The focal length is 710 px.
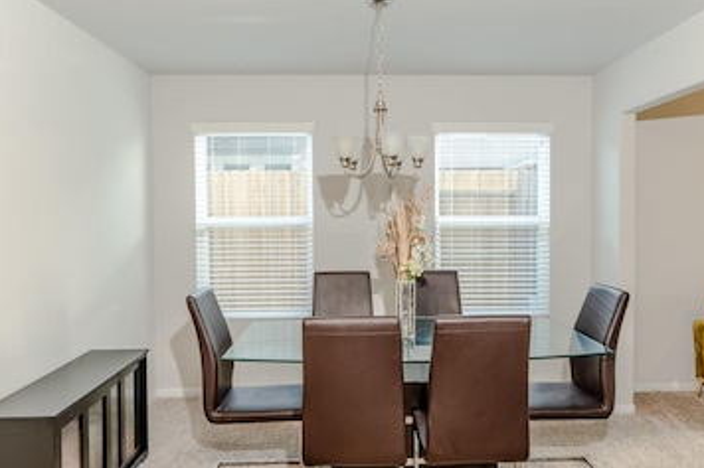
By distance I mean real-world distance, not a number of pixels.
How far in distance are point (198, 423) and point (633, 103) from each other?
3651mm

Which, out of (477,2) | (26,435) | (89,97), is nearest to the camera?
(26,435)

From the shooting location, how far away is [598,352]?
333 cm

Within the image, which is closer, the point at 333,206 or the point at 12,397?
the point at 12,397

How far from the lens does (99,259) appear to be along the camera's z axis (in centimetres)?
442

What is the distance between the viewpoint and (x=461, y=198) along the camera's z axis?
5681 millimetres

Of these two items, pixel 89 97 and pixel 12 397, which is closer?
pixel 12 397

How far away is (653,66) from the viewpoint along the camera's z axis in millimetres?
4326

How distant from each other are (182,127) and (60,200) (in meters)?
1.90

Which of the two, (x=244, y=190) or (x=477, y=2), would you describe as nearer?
(x=477, y=2)

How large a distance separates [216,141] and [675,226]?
3.70 m

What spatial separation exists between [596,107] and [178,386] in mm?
3935

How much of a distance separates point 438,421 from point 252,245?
2.97 metres

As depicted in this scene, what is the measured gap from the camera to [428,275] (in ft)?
15.4

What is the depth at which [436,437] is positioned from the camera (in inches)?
120

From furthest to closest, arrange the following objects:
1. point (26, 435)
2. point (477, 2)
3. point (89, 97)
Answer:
point (89, 97) > point (477, 2) > point (26, 435)

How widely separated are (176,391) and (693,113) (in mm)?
4609

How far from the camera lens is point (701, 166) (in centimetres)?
557

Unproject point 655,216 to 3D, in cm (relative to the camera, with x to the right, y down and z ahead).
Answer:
(242, -14, 560)

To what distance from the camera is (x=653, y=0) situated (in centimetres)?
348

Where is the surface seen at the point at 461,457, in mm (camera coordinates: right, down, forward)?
(473, 958, 3059)

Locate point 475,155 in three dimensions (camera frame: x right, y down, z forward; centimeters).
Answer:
(99, -64, 568)

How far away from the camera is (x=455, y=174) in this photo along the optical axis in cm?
567
